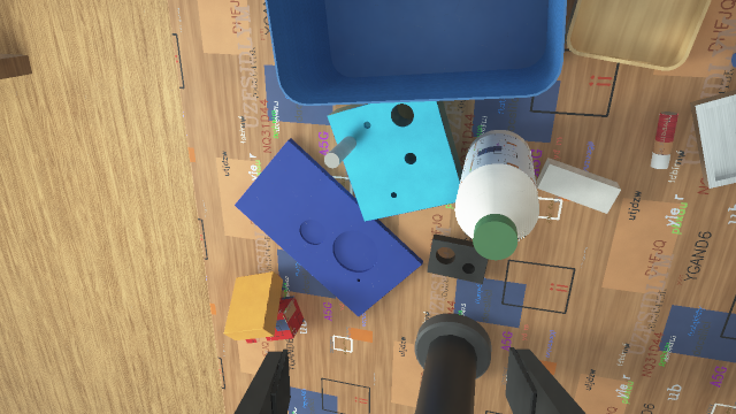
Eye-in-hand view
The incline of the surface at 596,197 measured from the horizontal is 0°.
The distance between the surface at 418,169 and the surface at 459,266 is 13 cm.
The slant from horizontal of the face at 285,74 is 90°.
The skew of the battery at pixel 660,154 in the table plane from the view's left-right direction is 87°.
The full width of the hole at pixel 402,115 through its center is 2 cm.
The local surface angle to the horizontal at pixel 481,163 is 90°.
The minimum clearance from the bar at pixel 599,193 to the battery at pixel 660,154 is 3 cm.
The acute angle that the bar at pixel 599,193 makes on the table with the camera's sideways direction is 16°.
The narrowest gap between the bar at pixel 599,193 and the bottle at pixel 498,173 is 1 cm.
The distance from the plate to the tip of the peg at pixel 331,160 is 6 cm.
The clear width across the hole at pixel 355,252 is 5 cm.
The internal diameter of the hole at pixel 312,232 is 3 cm.
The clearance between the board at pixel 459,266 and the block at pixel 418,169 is 4 cm.
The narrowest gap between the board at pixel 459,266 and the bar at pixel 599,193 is 9 cm.
